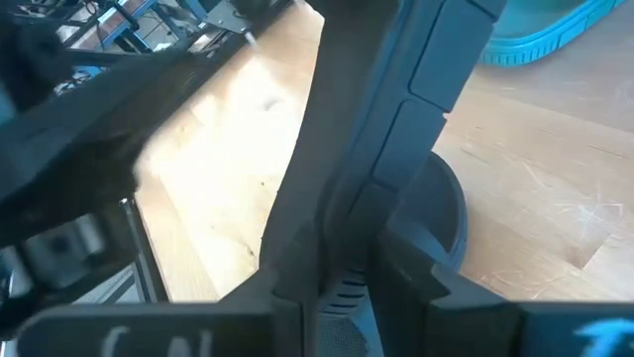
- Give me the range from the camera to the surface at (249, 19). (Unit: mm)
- The depth is 547 millimeters.
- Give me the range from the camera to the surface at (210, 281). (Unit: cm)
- Looks like 30.4 centimeters.
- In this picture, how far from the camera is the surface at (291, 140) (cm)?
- Depth: 35.8 centimeters.
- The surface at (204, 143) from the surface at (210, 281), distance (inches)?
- roughly 8.4 inches
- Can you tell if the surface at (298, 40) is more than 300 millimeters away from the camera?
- Yes
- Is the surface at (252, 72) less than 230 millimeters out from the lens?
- No
